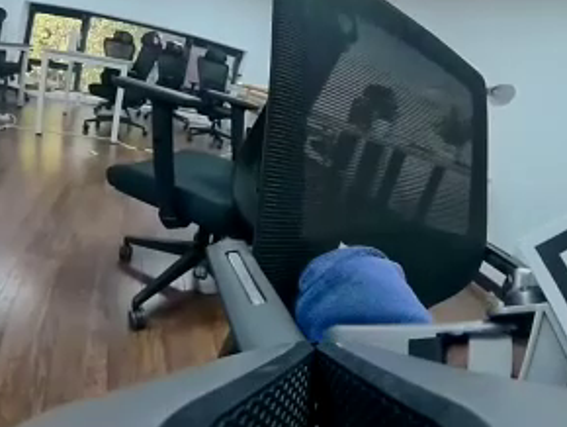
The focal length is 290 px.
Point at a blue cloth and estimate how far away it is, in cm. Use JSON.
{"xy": [348, 284], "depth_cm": 19.4}
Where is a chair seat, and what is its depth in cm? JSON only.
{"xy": [204, 179], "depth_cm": 94.6}
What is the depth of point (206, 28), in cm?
408.3
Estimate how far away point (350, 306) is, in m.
0.184
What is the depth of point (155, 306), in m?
0.955
